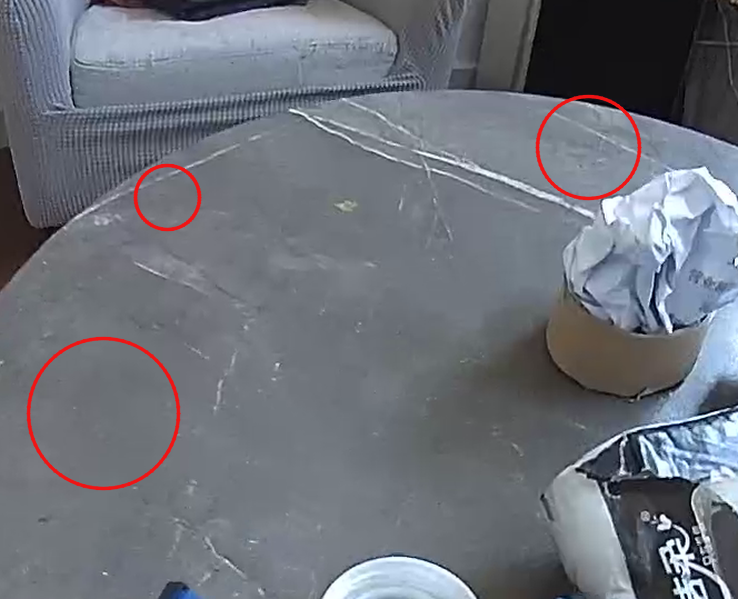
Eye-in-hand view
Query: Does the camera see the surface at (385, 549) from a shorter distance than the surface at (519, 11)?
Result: Yes.
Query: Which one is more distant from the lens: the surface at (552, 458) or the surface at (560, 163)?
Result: The surface at (560, 163).
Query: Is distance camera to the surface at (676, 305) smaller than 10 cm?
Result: No.
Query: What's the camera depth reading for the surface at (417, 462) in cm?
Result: The surface at (417, 462) sits about 15.3 cm away.
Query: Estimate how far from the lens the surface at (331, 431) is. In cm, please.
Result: Around 15.8 cm.
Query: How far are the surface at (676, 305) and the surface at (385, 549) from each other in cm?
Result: Just about 9.5 cm.
